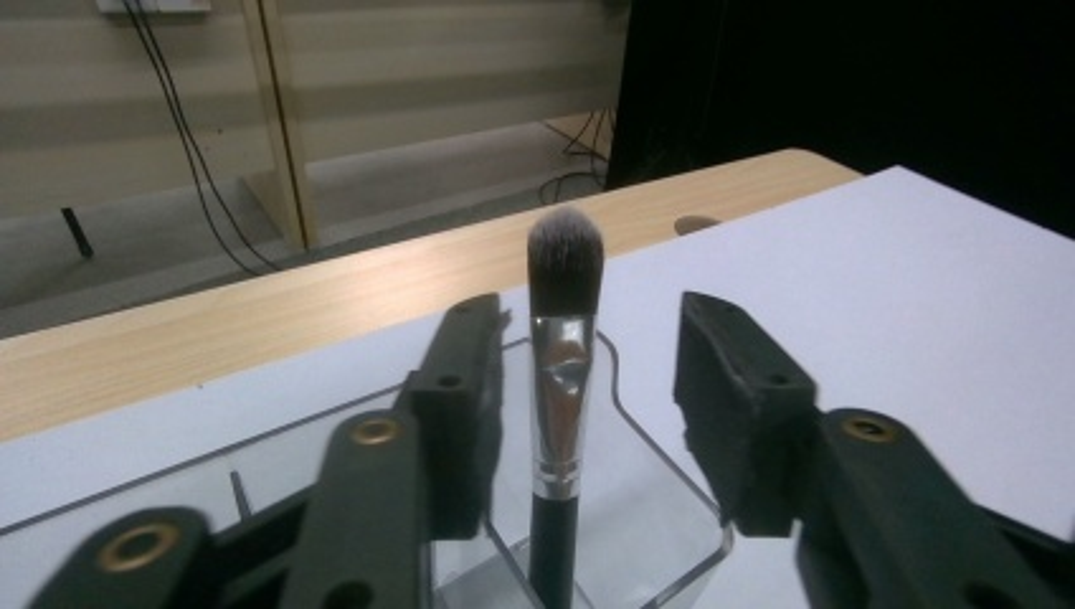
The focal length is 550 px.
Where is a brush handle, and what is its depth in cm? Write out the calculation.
Location: (553, 516)
Edges: (531, 551), (575, 554)
Size in the image = √((575 - 531)² + (554 - 551)²) = 44 px
True size ≈ 1.1 cm
Distance = focal length × true size / size in the image = 550 × 1.1 / 44 = 13.8 cm
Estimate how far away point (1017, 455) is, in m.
0.26
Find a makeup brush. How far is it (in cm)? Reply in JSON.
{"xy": [566, 249], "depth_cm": 11.4}
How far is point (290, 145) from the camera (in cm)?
125.7
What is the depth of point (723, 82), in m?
1.33
